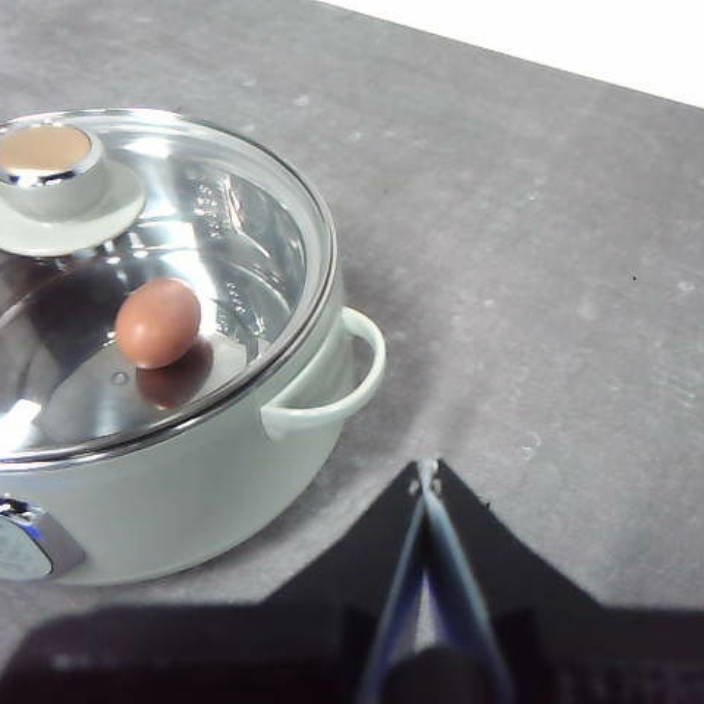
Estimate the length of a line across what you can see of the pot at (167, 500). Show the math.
Actual size ≈ 24.9 cm
Opposite edges: (166, 112), (166, 574)
Apparent size = 574 − 112 = 462 px
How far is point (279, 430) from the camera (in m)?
0.299
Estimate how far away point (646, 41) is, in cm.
67.7
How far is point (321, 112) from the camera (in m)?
0.654
